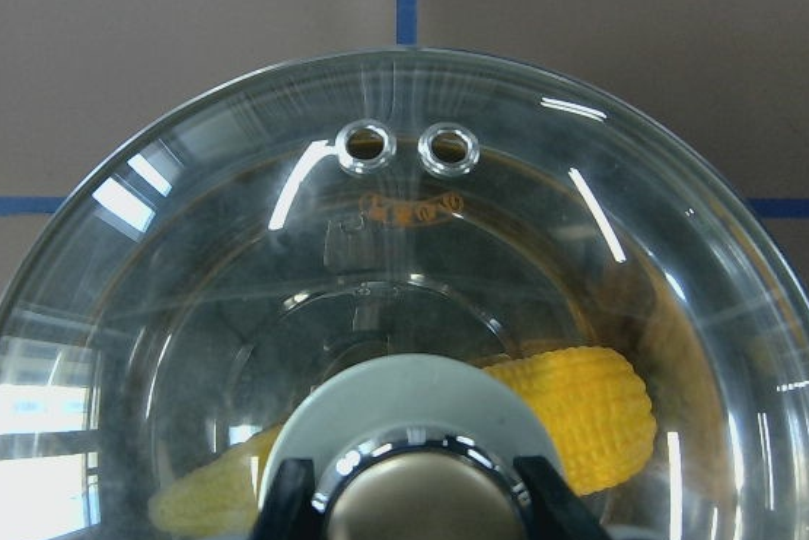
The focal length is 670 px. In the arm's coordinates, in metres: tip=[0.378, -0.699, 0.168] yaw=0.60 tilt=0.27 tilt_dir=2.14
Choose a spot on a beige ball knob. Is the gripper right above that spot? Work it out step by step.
Beige ball knob: at (417, 514)
Where the gripper would land: (413, 492)
Offset right in the image ≈ -0.001 m
Offset up in the image ≈ 0.002 m
Image right, in the arm's axes = (cos(yaw), sin(yaw)) = (cos(0.60), sin(0.60)) = (0.825, 0.565)
Image up, in the arm's axes = (-sin(yaw), cos(yaw)) = (-0.565, 0.825)
Move = offset right · image right + offset up · image up = -0.001 · (0.825, 0.565) + 0.002 · (-0.565, 0.825) = (-0.002, 0.001) m
New position = tip + move = (0.378, -0.699) + (-0.002, 0.001) = (0.376, -0.698) m
Distance to move = √((-0.002)² + 0.001²) = 0.002 m
Lined up (within 0.02 m)? 0.002 < 0.02, so yes
